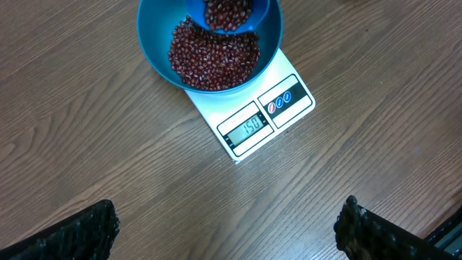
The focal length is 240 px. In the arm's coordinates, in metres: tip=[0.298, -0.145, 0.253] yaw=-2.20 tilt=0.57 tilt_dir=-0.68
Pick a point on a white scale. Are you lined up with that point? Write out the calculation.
White scale: pixel (249, 114)
Going straight down, the gripper lands at: (225, 172)
Gap right in the image ≈ 0.034 m
Gap up in the image ≈ 0.086 m
Image right, in the arm's axes = (cos(yaw), sin(yaw)) = (cos(-2.20), sin(-2.20)) = (-0.589, -0.808)
Image up, in the arm's axes = (-sin(yaw), cos(yaw)) = (0.808, -0.589)
Move = gap right * image right + gap up * image up = 0.034 * (-0.589, -0.808) + 0.086 * (0.808, -0.589) = (0.049, -0.078) m
Goal = tip + move = (0.298, -0.145) + (0.049, -0.078) = (0.347, -0.223) m
Distance to move = sqrt(0.049^2 + (-0.078)^2) = 0.092 m
Lined up (within 0.02 m)? 0.092 >= 0.02, so no
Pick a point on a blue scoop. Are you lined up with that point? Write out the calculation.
Blue scoop: pixel (196, 14)
Going straight down, the gripper lands at: (225, 172)
Gap right in the image ≈ -0.041 m
Gap up in the image ≈ 0.210 m
Image right, in the arm's axes = (cos(yaw), sin(yaw)) = (cos(-2.20), sin(-2.20)) = (-0.589, -0.808)
Image up, in the arm's axes = (-sin(yaw), cos(yaw)) = (0.808, -0.589)
Move = gap right * image right + gap up * image up = -0.041 * (-0.589, -0.808) + 0.210 * (0.808, -0.589) = (0.194, -0.091) m
Goal = tip + move = (0.298, -0.145) + (0.194, -0.091) = (0.492, -0.236) m
Distance to move = sqrt(0.194^2 + (-0.091)^2) = 0.214 m
Lined up (within 0.02 m)? 0.214 >= 0.02, so no
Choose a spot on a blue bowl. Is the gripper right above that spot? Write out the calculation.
Blue bowl: pixel (161, 13)
Going straight down, the gripper lands at: (225, 172)
Gap right in the image ≈ -0.086 m
Gap up in the image ≈ 0.207 m
Image right, in the arm's axes = (cos(yaw), sin(yaw)) = (cos(-2.20), sin(-2.20)) = (-0.589, -0.808)
Image up, in the arm's axes = (-sin(yaw), cos(yaw)) = (0.808, -0.589)
Move = gap right * image right + gap up * image up = -0.086 * (-0.589, -0.808) + 0.207 * (0.808, -0.589) = (0.218, -0.052) m
Goal = tip + move = (0.298, -0.145) + (0.218, -0.052) = (0.516, -0.197) m
Distance to move = sqrt(0.218^2 + (-0.052)^2) = 0.224 m
Lined up (within 0.02 m)? 0.224 >= 0.02, so no
